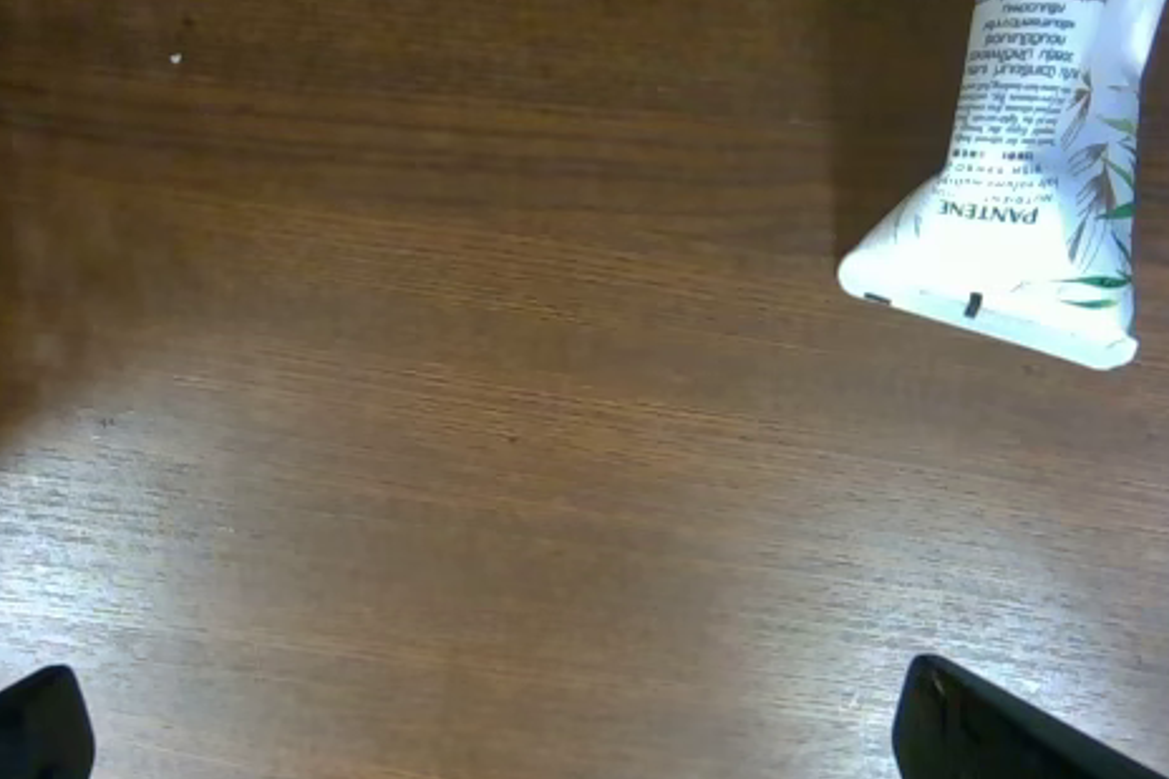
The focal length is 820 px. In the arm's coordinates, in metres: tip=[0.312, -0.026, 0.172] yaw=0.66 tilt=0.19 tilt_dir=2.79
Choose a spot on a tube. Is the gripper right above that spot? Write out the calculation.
Tube: pixel (996, 253)
Going straight down, the gripper lands at: (551, 358)
Offset right in the picture ≈ 0.113 m
Offset up in the picture ≈ 0.041 m
Picture right, in the arm's axes = (cos(yaw), sin(yaw)) = (cos(0.66), sin(0.66)) = (0.790, 0.613)
Picture up, in the arm's axes = (-sin(yaw), cos(yaw)) = (-0.613, 0.790)
Move = offset right · picture right + offset up · picture up = 0.113 · (0.790, 0.613) + 0.041 · (-0.613, 0.790) = (0.064, 0.102) m
New position = tip + move = (0.312, -0.026) + (0.064, 0.102) = (0.376, 0.076) m
Length of the move = √(0.064² + 0.102²) = 0.120 m
Lined up (within 0.02 m)? 0.120 ≥ 0.02, so no
